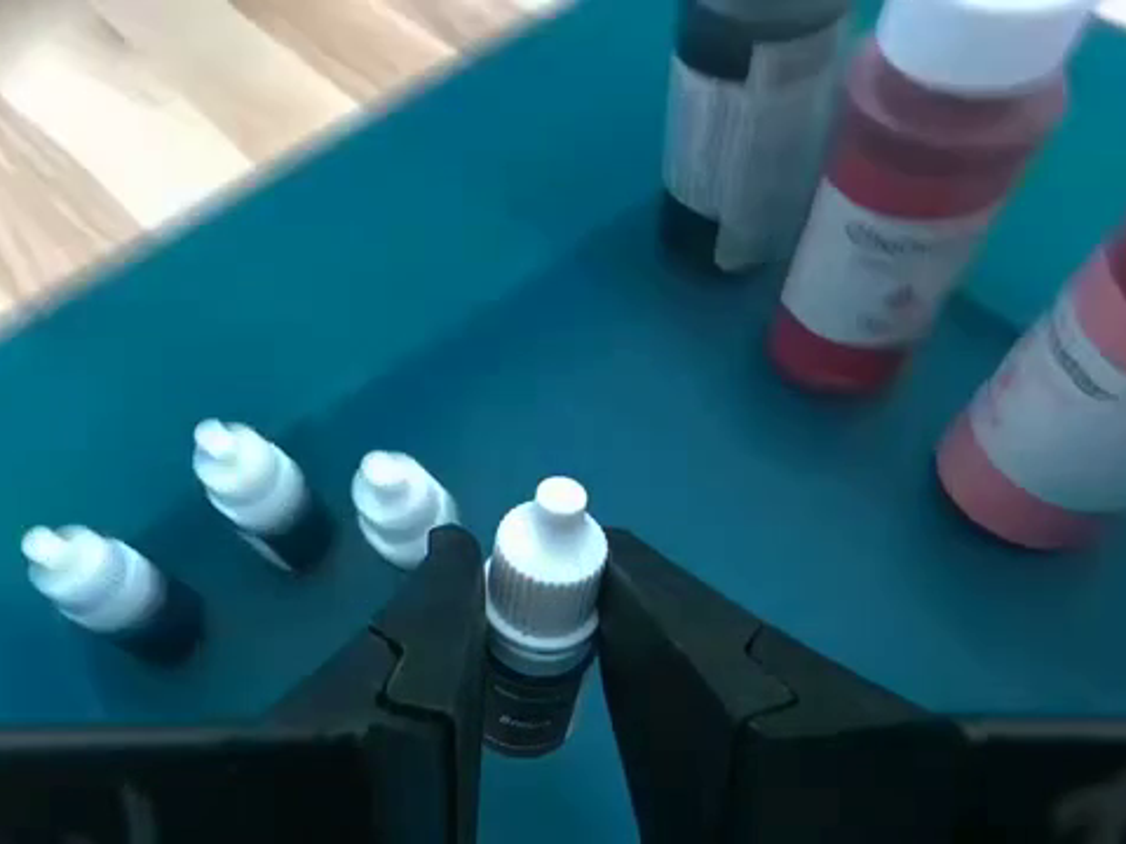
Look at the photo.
the white cap near 981,48 range from camera (inches) = 4.4
distance from camera to the small white-capped dropper bottle near 95,575 (inches) = 5.7
the small white-capped dropper bottle near 95,575 breadth (inches) = 0.7
